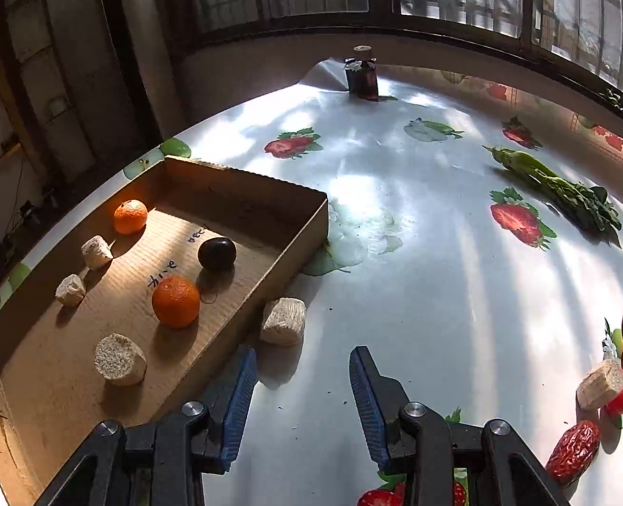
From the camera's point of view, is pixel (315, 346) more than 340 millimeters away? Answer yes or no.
no
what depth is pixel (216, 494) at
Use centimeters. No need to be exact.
10 centimeters
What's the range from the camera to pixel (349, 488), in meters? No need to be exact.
0.10 meters
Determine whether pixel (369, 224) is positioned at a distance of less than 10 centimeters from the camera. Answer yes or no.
no
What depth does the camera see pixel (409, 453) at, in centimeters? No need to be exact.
6 centimeters
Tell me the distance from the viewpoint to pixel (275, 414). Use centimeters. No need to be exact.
13 centimeters
